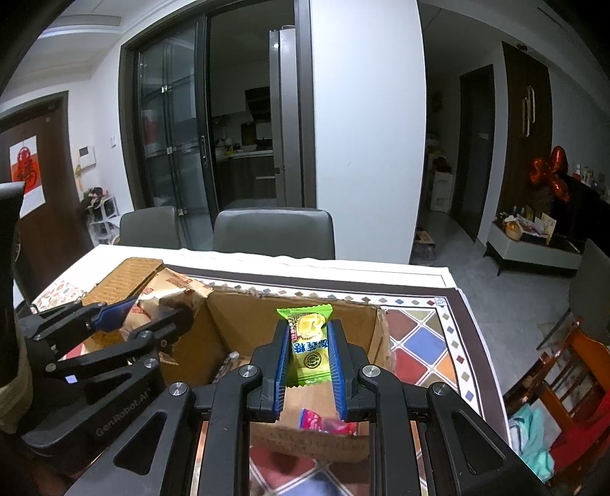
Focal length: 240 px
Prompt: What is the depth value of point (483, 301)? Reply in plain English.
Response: Looking through the camera, point (483, 301) is about 4.7 feet away.

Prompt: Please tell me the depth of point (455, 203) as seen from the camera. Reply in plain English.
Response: From the viewpoint of this photo, point (455, 203) is 9.1 feet away.

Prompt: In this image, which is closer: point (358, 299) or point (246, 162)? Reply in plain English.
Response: Depth-wise, of point (358, 299) and point (246, 162), the nearer is point (358, 299).

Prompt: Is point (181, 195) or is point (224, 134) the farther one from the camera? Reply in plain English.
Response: Looking at point (181, 195) and point (224, 134), the one further back is point (224, 134).

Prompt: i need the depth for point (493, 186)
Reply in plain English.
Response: The estimated depth of point (493, 186) from the camera is 5.7 feet.

